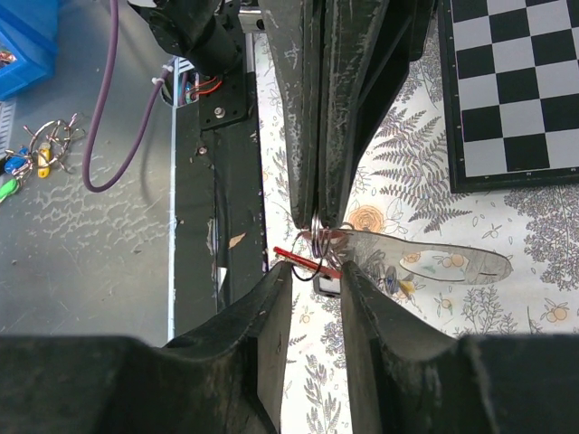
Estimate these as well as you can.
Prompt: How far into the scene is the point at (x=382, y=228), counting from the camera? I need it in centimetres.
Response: 39.9 centimetres.

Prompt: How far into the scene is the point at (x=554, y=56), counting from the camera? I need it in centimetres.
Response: 35.7 centimetres.

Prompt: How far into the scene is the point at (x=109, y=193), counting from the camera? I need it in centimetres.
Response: 56.6 centimetres.

